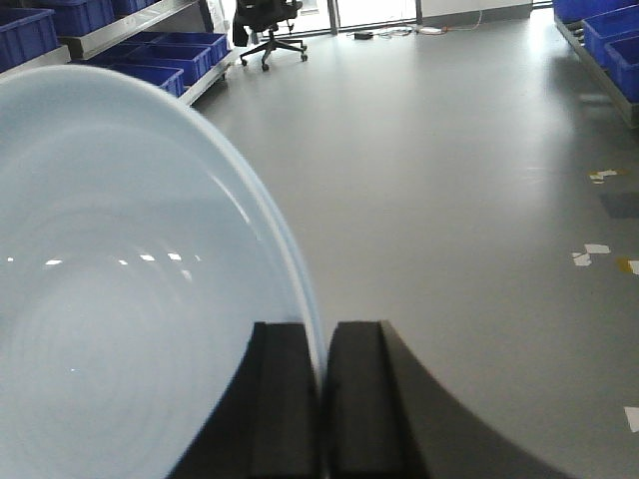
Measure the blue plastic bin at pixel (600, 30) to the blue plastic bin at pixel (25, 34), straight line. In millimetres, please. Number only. 2804
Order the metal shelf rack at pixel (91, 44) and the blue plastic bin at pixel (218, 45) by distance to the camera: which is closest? metal shelf rack
